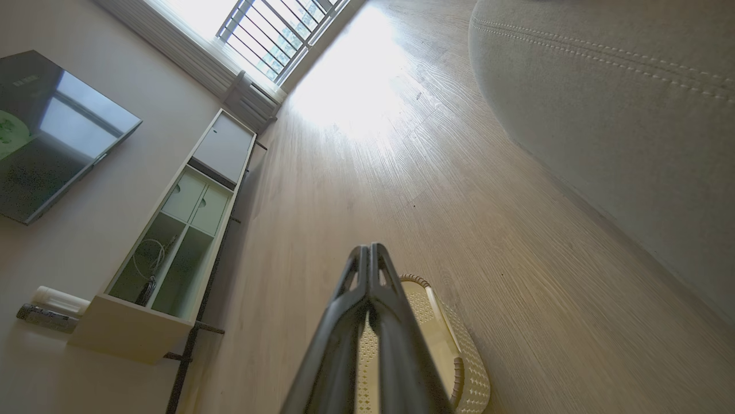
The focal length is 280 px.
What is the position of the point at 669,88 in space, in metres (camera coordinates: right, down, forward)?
(0.179, -0.070, 0.159)

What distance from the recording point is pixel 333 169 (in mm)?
1339

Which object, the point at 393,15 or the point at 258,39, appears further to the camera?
the point at 258,39

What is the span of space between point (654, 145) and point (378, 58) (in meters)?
1.770

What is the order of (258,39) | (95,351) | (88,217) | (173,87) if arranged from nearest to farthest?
1. (95,351)
2. (88,217)
3. (173,87)
4. (258,39)

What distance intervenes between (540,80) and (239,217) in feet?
7.259

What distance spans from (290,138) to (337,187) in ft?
4.191

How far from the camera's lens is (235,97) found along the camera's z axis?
324.0cm

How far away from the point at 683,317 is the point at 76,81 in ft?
10.284

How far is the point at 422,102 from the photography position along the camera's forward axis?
1.060 metres

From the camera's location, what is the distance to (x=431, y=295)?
0.436 m

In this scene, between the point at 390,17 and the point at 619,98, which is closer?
the point at 619,98

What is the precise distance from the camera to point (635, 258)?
1.300 feet

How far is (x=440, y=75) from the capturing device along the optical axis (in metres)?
1.067

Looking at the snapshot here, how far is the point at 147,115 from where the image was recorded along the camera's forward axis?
92.97 inches

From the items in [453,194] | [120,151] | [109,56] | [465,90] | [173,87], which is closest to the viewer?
[453,194]

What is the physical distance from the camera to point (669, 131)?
0.546 feet

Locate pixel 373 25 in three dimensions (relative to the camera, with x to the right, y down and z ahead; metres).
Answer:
(0.056, -1.442, 2.245)

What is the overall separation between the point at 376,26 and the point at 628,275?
2326mm

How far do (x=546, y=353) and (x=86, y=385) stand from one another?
1634mm

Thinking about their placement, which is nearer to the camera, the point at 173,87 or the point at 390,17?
the point at 390,17

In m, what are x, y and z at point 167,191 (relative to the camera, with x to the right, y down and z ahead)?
(-1.049, -0.080, 1.478)

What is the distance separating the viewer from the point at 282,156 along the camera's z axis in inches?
85.36
